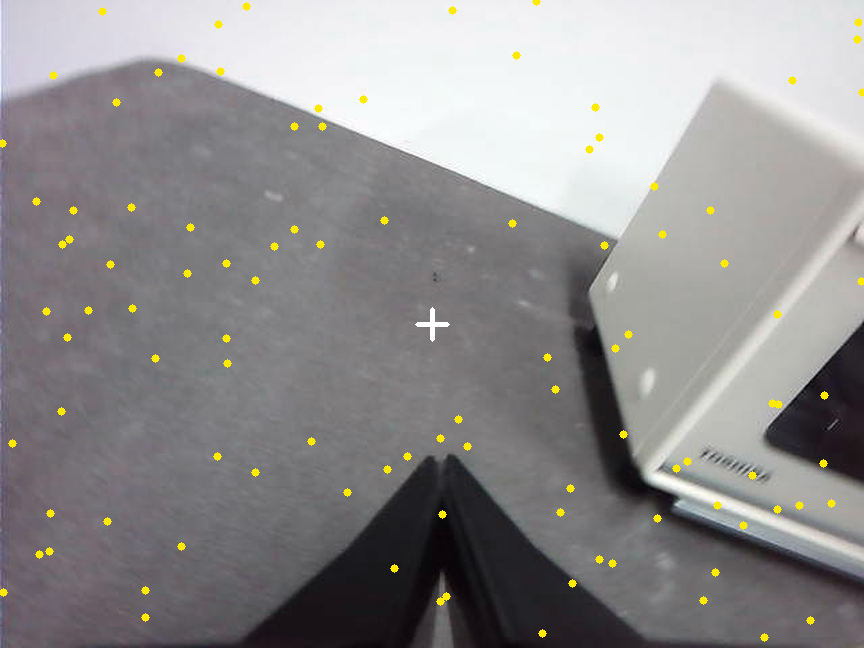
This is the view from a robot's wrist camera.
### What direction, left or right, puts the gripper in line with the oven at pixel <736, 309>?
Right

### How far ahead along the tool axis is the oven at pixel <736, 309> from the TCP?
Approximately 6.7 inches

